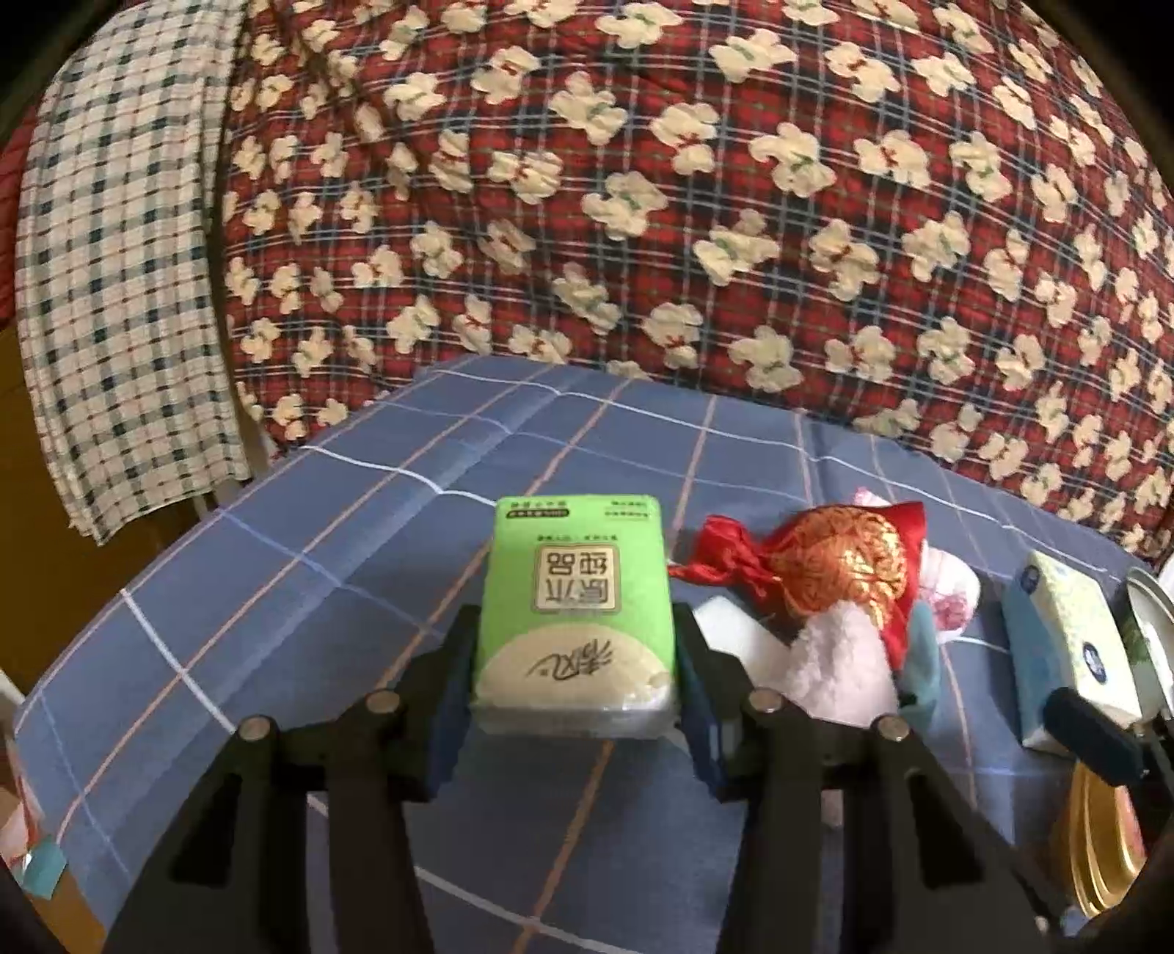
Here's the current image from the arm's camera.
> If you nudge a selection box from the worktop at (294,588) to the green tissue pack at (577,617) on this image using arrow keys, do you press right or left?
Right
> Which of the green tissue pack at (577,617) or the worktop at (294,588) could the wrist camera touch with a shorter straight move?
The green tissue pack
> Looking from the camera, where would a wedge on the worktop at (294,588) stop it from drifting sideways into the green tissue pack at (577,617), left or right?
Right
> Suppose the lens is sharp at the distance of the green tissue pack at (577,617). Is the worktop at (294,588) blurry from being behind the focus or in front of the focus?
Behind the focus
